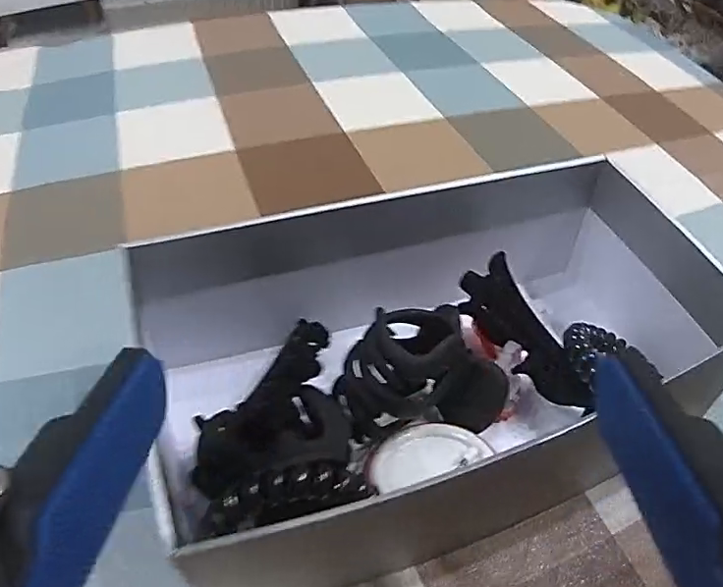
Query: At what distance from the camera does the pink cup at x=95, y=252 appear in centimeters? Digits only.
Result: Can't see any pink cup.
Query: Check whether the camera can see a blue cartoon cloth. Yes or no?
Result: No.
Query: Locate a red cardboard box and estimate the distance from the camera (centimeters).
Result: Not found.
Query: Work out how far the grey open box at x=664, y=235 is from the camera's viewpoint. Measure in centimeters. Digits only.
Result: 20.1
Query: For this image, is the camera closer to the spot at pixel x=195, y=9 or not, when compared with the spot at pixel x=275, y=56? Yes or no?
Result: No.
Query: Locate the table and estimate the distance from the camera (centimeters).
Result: x=222, y=117, 34.5 cm
